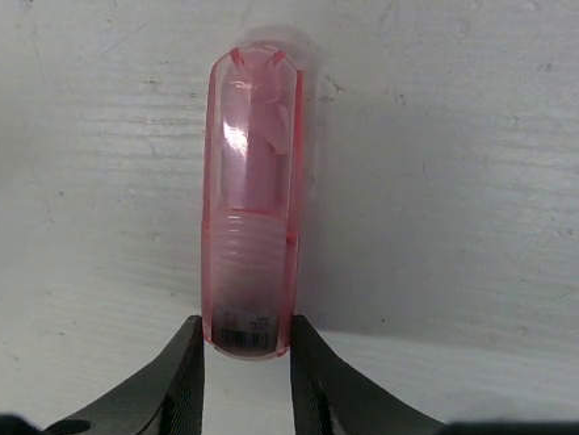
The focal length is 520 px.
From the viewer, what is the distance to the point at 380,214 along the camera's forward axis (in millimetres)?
130

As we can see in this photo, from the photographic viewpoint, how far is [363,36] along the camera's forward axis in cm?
11.0

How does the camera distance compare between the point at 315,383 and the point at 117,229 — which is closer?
the point at 315,383

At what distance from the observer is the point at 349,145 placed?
0.122 m

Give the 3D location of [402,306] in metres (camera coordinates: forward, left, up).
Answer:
(0.142, -0.031, -0.024)

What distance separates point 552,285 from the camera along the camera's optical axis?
132 millimetres

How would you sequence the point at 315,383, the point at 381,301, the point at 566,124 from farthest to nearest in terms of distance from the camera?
1. the point at 381,301
2. the point at 566,124
3. the point at 315,383

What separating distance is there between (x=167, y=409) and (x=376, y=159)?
0.073 meters

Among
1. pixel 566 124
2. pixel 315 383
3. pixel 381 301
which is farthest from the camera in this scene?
pixel 381 301

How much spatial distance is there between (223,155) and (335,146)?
2.7cm

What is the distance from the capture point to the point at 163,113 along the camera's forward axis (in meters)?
0.125

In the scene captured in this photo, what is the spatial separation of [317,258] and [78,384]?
109 mm

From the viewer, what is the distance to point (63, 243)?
15.1cm

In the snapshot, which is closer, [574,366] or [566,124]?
[566,124]

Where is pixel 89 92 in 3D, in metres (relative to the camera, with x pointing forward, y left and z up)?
(0.126, 0.049, 0.031)

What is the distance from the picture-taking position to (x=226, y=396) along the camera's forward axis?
172 mm

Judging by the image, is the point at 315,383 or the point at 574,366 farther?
the point at 574,366

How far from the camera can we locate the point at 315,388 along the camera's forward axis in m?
0.090

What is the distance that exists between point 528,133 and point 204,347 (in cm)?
8.5

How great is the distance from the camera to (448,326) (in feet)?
0.468

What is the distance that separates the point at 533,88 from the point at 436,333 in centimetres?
6.8

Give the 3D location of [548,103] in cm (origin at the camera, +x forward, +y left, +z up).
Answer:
(11.1, -5.3, 2.3)

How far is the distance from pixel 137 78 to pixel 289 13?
0.128 ft
